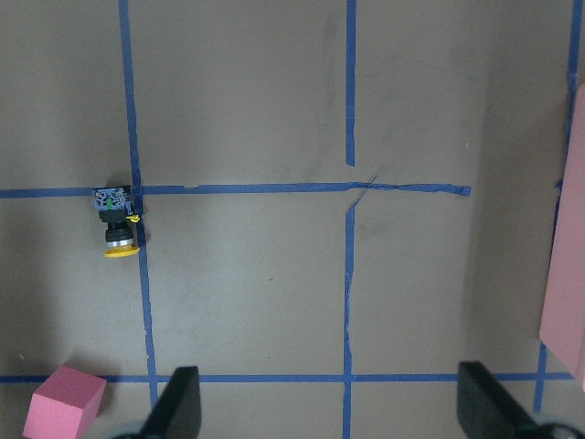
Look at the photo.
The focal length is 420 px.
By what amount is the point at column 378, row 140 deeper than the point at column 486, row 385, in metres? Format: JSON
Answer:
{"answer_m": 0.338}
Using depth, how far is the point at column 34, row 288 from the point at column 378, row 140, in metres? Format: JSON
Answer:
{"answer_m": 0.440}
Depth of the point at column 34, row 288 from the viewer, in metres? Format: JSON
Answer:
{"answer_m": 0.507}
What is the depth value of the point at column 144, row 248, in metres? Format: JSON
Answer:
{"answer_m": 0.494}
